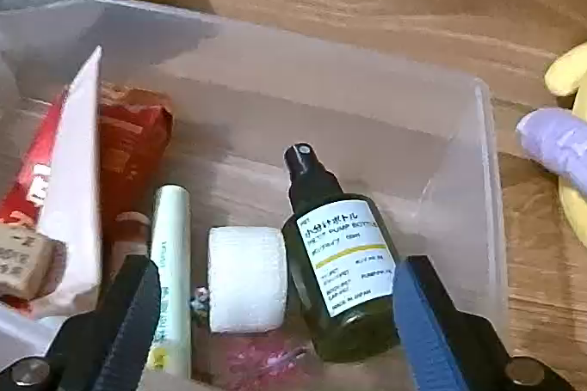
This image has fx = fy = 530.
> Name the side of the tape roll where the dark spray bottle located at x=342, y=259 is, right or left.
right
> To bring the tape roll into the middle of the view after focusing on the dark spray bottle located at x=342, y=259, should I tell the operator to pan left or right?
left
